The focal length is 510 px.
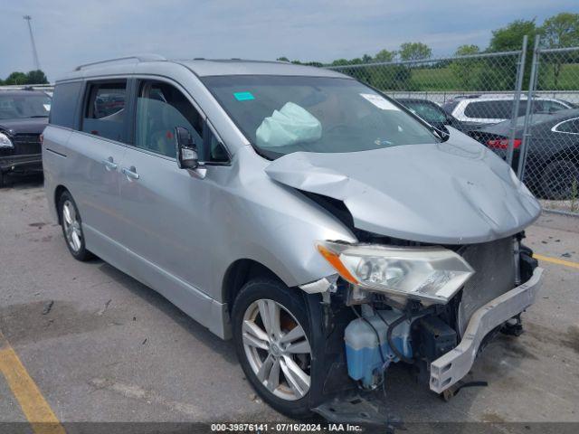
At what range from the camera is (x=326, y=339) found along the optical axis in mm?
2502

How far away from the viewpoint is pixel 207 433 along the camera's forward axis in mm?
2820

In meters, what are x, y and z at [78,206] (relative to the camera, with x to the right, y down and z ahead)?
(-2.09, -0.10, 5.01)

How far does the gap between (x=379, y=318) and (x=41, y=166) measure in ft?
30.5

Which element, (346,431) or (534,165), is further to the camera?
(534,165)

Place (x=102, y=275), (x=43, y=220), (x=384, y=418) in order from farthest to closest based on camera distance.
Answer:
(x=43, y=220) → (x=102, y=275) → (x=384, y=418)

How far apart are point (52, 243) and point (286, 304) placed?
4.71 metres

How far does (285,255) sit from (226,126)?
100cm

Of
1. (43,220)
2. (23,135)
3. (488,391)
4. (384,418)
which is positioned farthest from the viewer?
(23,135)

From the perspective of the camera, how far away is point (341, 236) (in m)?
2.43

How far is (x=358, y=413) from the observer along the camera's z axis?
2.50 metres

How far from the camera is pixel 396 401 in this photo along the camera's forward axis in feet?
9.93

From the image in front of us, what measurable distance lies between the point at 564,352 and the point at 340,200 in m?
2.23

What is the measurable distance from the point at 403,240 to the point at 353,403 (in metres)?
0.87

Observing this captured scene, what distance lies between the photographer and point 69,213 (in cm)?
542

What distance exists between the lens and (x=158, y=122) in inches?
147

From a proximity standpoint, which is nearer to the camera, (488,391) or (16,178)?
(488,391)

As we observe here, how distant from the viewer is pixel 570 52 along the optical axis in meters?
7.22

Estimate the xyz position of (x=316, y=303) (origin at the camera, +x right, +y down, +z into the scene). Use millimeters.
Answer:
(131, 425, 2494)

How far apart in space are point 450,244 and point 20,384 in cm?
284

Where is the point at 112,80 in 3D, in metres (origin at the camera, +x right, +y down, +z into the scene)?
(-1.53, -1.19, 4.38)

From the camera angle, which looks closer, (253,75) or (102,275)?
(253,75)

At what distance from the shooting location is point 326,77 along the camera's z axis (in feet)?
13.3
